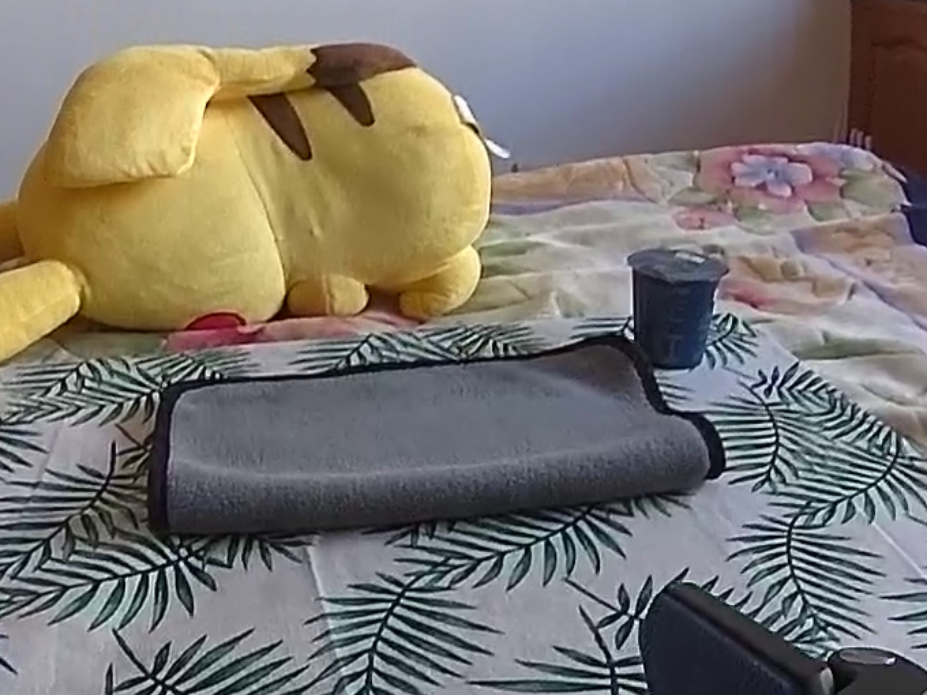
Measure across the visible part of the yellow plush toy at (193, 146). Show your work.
Real size ≈ 21.7 cm
Edge pixels: (183, 47), (210, 312)
Size in pixels = √((210 - 183)² + (312 - 47)²) = 266 px
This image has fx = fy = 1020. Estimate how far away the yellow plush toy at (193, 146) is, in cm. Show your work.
Distance from the camera = focal length × real size / size in pixels = 1020 × 21.7 / 266 = 83.2 cm
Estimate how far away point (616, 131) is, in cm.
189.5
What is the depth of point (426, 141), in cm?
80.5
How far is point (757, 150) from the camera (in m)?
1.156
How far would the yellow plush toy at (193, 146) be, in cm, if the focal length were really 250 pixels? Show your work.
Distance from the camera = focal length × real size / size in pixels = 250 × 21.7 / 266 = 20.4 cm
